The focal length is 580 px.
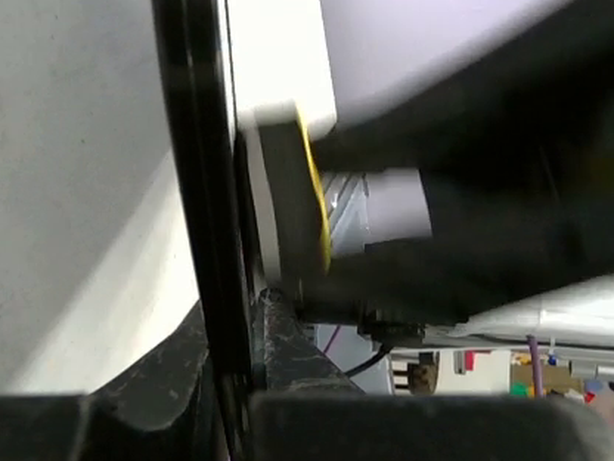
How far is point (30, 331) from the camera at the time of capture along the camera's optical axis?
246mm

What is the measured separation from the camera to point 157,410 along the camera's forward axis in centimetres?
7.1

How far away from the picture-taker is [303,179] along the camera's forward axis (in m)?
0.141

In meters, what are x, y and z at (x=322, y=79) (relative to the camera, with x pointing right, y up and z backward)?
(0.016, 0.166, -0.638)

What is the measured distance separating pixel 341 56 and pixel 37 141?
520mm

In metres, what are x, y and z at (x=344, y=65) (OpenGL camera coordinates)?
(0.046, 0.203, -0.719)

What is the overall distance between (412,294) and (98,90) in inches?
7.84

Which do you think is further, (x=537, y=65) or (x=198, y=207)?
(x=537, y=65)

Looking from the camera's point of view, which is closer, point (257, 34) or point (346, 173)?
point (346, 173)

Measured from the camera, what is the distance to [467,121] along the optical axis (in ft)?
0.582

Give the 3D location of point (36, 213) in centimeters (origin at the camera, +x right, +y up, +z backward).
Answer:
(-12.0, 0.8, -25.0)

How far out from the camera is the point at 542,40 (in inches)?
6.34

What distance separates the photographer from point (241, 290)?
8.3 cm

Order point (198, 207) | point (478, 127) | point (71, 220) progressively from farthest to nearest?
point (71, 220) → point (478, 127) → point (198, 207)

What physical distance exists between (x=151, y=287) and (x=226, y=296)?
26.5cm

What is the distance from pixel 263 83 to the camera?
0.486 metres

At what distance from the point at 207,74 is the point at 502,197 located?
0.153 m

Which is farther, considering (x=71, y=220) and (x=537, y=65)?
(x=71, y=220)

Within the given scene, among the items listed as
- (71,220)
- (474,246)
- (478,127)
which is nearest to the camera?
(474,246)

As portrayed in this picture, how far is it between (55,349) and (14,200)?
0.072 metres

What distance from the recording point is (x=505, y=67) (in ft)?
0.538

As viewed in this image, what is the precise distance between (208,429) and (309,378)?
1.6 cm

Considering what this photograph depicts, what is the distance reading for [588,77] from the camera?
0.548 feet
